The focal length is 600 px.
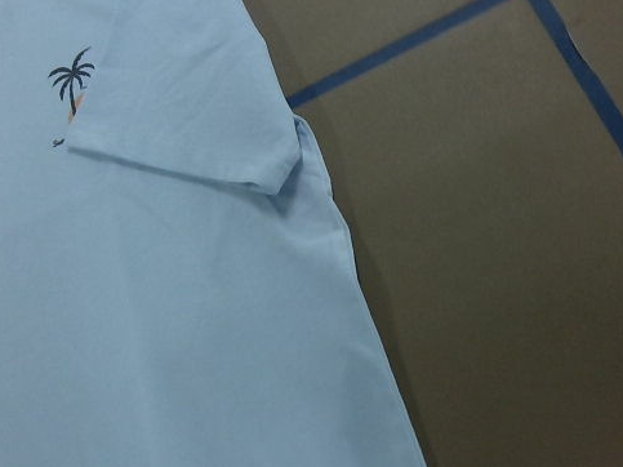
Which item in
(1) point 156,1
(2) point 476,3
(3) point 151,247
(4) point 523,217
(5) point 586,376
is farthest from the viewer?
(1) point 156,1

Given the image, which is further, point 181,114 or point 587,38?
point 181,114

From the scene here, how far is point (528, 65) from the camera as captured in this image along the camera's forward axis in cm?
32.8

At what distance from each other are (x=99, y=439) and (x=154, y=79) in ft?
0.770

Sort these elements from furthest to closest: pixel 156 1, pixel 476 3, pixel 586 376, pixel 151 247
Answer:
pixel 156 1
pixel 151 247
pixel 476 3
pixel 586 376

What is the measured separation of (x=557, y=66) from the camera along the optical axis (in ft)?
1.059

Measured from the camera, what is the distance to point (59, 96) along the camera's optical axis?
17.10 inches

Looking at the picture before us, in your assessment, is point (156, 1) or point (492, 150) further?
point (156, 1)

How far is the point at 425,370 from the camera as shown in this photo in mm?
312

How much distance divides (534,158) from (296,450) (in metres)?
0.202

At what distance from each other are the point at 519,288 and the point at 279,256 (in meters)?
0.134

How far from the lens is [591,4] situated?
0.324 m

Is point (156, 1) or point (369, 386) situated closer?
point (369, 386)

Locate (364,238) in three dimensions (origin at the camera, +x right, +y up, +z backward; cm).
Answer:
(3.0, -0.2, -33.8)

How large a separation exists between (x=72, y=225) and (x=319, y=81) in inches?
7.52

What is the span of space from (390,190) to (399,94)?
5.9 centimetres

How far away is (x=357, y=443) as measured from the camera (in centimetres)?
31.3

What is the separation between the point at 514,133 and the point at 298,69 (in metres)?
0.139

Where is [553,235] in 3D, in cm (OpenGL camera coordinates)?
(12.5, -0.1, -30.5)

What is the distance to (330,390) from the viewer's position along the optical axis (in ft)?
1.062

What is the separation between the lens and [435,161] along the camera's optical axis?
334 millimetres

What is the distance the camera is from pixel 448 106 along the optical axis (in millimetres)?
338

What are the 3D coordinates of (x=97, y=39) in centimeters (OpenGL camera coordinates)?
(-15.8, 14.3, -43.6)
